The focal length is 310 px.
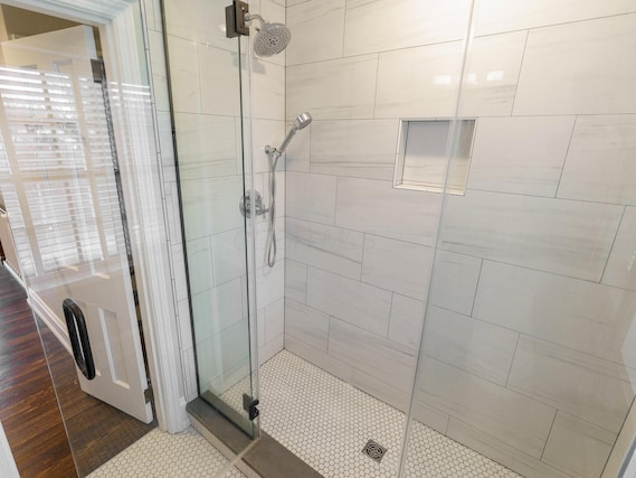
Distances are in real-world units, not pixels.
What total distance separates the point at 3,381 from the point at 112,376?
1.00m

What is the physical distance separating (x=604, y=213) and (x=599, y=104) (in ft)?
1.24

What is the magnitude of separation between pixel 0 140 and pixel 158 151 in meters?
0.77

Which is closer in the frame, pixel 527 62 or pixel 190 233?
pixel 527 62

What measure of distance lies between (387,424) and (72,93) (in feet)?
7.24

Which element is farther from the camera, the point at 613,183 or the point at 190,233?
the point at 190,233

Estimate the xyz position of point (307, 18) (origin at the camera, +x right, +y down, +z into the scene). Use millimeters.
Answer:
(-58, -1173, 1652)

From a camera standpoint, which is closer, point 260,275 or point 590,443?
point 590,443

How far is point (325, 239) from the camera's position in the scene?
1.91 meters

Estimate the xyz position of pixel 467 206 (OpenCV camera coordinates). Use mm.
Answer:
(664, -144, 1417)

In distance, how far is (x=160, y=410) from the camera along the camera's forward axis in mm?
1581

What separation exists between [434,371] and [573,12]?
1.57 meters

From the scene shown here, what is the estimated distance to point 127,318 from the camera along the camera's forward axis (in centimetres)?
141

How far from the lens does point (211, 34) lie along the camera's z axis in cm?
123

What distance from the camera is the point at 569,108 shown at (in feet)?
3.75

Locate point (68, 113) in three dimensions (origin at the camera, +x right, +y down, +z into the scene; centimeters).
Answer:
(-101, -50, 120)

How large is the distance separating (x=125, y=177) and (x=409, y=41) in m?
1.35

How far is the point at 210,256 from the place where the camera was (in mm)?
1523

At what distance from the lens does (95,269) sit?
1.42 metres

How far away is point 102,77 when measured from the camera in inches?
45.2

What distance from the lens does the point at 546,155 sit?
3.99 feet

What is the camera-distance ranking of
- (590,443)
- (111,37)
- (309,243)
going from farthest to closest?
(309,243), (590,443), (111,37)

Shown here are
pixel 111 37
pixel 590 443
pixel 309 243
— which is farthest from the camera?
pixel 309 243
